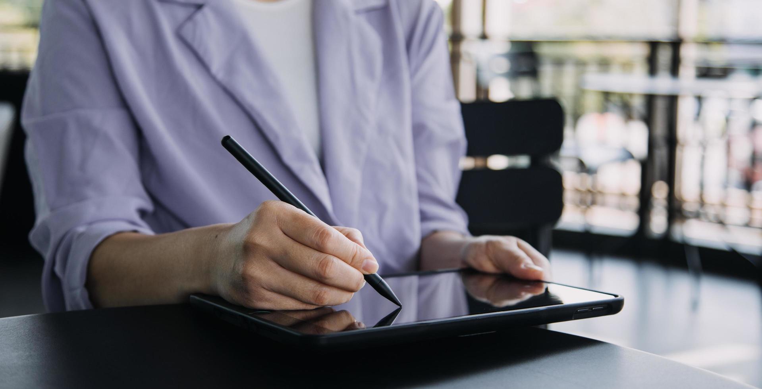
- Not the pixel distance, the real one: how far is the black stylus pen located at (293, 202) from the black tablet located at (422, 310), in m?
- 0.115 metres
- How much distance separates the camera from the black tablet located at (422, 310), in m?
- 0.662 metres
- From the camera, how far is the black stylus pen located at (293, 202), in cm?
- 71.2 centimetres
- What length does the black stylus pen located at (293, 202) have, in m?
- 0.151 metres
